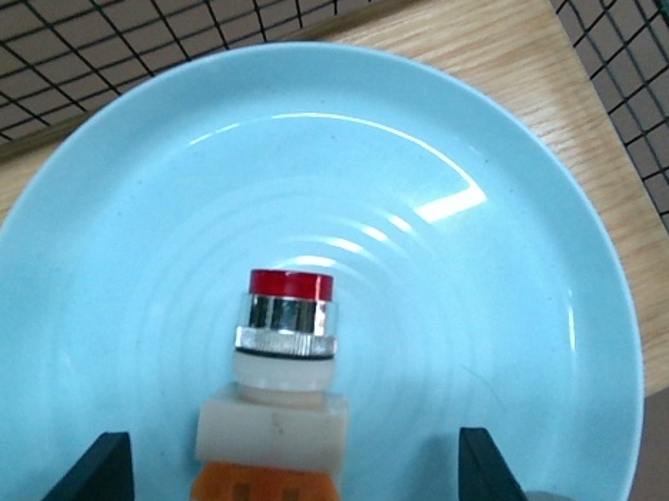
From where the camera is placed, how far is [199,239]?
6.48 inches

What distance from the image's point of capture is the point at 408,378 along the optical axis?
0.526 ft

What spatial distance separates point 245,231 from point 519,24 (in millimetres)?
115

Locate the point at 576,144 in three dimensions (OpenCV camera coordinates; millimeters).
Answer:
(78, -34, 177)

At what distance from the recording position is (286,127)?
16.8cm

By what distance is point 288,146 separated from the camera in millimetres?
168

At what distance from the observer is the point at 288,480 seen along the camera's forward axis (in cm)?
14.3

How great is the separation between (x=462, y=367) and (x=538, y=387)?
0.022 m

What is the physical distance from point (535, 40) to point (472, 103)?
47 millimetres

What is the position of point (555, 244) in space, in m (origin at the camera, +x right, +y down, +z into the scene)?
(0.063, -0.002, 0.158)

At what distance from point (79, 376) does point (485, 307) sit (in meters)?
0.117

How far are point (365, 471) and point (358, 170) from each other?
0.087 meters

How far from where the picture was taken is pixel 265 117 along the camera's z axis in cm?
16.8

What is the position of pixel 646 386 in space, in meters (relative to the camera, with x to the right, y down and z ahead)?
(0.092, 0.040, 0.163)

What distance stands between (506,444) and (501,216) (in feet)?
0.213

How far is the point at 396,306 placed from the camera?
0.162m

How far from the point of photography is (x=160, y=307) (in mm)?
161

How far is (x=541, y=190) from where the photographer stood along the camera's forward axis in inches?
6.17
